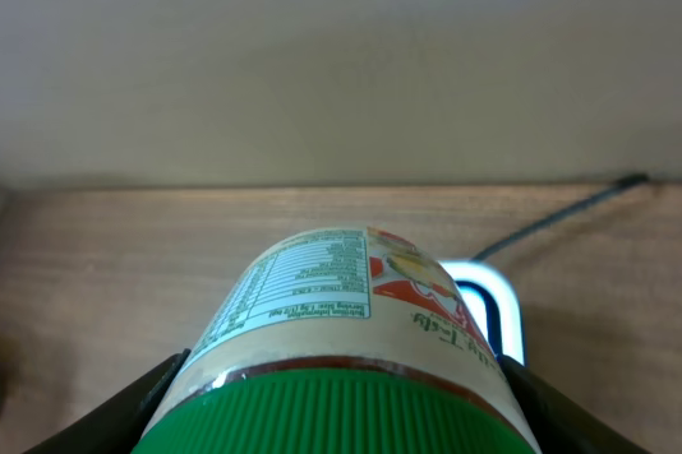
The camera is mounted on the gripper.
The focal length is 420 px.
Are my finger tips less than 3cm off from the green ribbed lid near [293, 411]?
No.

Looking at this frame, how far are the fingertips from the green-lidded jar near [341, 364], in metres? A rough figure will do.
~0.04m.

